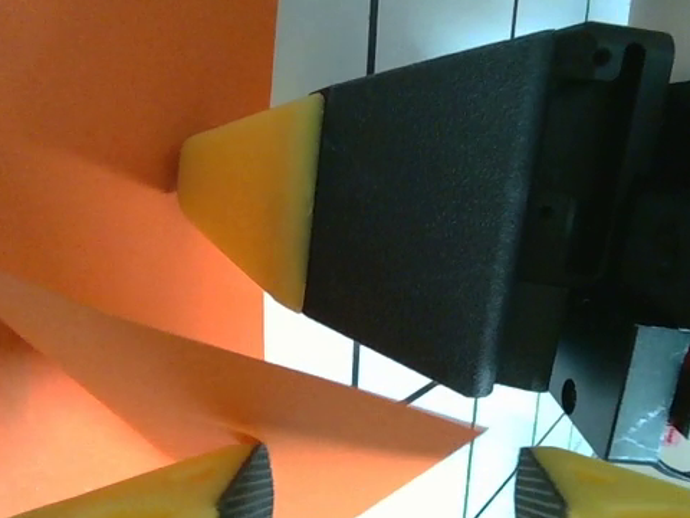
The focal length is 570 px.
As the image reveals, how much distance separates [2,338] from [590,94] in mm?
102

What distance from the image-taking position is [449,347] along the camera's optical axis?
85 mm

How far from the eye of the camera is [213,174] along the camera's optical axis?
0.106 metres

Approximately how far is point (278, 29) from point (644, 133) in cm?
8.9

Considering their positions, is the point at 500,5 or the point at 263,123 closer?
the point at 263,123

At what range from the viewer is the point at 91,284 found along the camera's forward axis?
0.110 m

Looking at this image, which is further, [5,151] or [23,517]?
[5,151]

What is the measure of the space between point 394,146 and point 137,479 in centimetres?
5.9

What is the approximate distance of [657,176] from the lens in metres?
0.086

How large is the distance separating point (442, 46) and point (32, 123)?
13.7 centimetres

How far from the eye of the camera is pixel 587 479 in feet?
0.244

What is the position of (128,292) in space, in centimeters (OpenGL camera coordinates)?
(-4.3, -0.7, -11.7)

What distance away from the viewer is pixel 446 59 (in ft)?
0.261

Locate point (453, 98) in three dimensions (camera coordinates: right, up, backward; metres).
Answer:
(0.015, 0.023, -0.079)

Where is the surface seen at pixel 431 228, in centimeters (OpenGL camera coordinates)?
(1.3, 0.5, -8.3)

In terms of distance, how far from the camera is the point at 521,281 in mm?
83

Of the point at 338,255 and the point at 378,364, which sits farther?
the point at 378,364

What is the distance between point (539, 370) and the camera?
88mm

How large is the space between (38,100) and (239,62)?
45mm

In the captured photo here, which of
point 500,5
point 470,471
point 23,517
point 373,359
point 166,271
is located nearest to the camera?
point 23,517

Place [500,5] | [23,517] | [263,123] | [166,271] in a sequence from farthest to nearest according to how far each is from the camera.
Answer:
[500,5] → [166,271] → [263,123] → [23,517]

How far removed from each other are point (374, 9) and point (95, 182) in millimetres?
96

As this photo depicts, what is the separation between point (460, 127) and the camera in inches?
3.13
